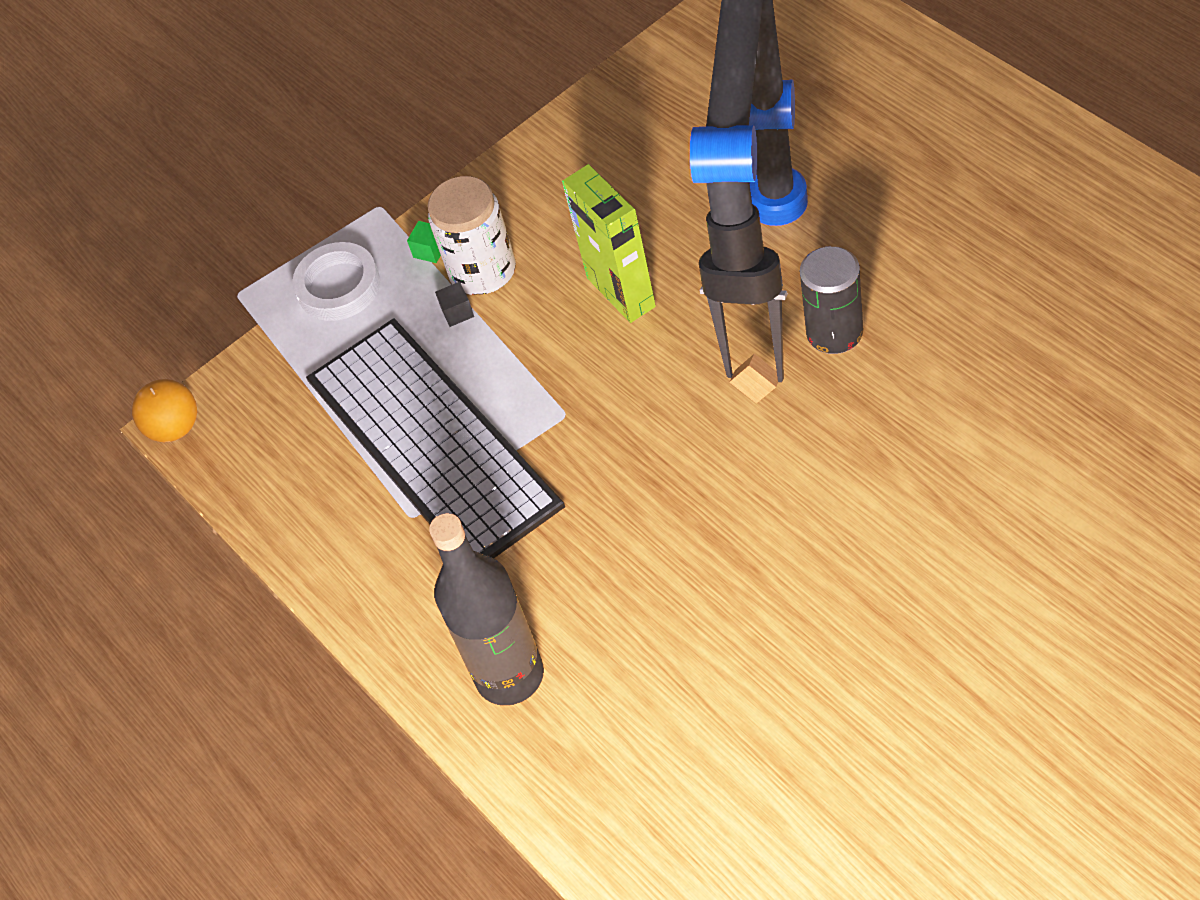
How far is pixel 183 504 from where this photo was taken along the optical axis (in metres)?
3.204

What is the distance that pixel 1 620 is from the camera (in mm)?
3128

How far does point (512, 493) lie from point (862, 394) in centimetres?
41.2

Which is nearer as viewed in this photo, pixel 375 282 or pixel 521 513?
pixel 521 513

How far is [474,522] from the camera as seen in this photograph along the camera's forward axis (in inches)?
79.87

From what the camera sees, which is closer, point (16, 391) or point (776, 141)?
point (776, 141)

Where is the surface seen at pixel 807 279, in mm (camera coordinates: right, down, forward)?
(230, -189, 2012)

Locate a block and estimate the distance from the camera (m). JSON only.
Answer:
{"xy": [755, 378], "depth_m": 1.975}

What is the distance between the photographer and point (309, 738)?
2.908 metres

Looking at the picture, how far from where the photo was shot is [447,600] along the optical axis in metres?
1.758

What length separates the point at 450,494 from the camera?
6.741 ft

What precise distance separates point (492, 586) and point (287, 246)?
6.216 feet

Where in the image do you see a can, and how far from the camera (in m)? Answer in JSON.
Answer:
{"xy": [832, 299], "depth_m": 2.012}

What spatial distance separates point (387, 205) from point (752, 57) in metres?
1.788

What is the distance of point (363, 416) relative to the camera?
7.014 ft

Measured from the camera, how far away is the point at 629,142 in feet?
7.663

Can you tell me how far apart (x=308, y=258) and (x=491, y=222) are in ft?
0.899

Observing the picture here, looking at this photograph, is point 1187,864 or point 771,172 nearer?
point 1187,864

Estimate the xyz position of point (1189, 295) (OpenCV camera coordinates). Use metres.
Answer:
(0.670, -0.176, 2.069)
